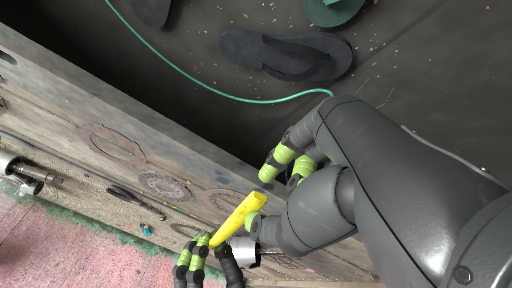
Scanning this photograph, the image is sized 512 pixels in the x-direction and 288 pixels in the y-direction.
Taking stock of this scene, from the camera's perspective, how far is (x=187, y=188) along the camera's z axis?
0.42m

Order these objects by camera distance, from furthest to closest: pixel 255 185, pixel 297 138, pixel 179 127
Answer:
1. pixel 255 185
2. pixel 179 127
3. pixel 297 138

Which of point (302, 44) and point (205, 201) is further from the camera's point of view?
point (205, 201)

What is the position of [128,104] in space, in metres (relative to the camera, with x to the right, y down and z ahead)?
(-0.154, -0.048, 0.302)

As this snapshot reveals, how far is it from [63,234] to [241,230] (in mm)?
580

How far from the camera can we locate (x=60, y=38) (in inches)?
21.82

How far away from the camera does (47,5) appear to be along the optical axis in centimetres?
49.4

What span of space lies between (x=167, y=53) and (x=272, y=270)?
655 mm

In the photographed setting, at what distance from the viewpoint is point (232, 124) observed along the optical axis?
2.106 ft

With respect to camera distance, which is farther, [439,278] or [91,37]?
[91,37]

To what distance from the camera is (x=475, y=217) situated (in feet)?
0.20

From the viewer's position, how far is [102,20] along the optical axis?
49.1 centimetres

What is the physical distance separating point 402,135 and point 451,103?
46.9cm

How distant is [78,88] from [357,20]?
15.29 inches

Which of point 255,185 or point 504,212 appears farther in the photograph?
point 255,185

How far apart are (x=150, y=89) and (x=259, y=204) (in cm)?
51.6

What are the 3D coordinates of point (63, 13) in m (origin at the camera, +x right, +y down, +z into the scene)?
(-0.386, -0.262, 0.500)

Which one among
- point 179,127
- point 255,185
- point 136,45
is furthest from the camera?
point 136,45

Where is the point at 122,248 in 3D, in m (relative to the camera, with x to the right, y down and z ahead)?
(-0.429, 0.336, 0.801)

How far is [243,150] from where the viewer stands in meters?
0.72

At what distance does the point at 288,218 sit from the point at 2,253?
900 mm

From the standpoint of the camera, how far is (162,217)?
56.4cm

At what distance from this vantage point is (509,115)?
44.0cm
